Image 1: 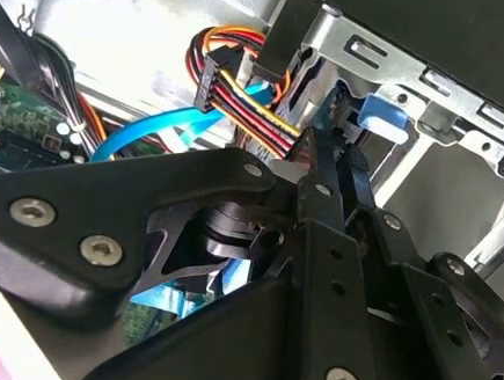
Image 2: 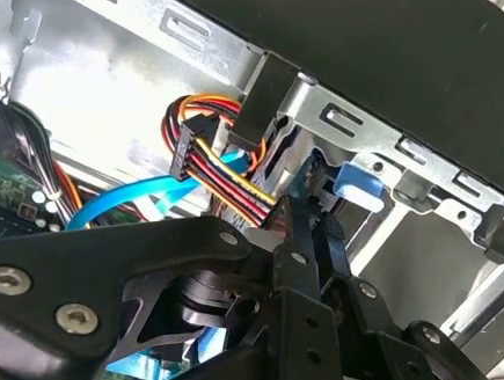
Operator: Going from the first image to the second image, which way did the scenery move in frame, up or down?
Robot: down
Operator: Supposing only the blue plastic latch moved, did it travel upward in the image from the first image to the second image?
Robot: no
